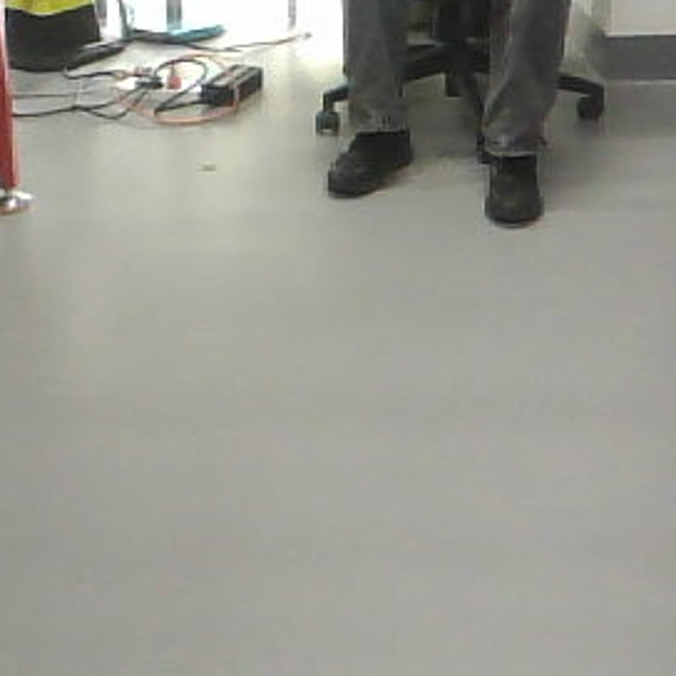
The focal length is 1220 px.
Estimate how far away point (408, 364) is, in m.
1.85
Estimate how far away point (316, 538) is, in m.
1.48
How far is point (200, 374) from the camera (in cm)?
185.7
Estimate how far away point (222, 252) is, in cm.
223.3
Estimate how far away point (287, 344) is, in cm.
195.3
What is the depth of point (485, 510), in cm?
152.3
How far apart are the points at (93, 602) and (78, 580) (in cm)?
5.0
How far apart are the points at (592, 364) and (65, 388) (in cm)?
78.0
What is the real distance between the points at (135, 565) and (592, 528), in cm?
55.2
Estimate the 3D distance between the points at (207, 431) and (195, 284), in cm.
39.7
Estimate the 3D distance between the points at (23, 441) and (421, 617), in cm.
62.7
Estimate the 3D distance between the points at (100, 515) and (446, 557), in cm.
43.2
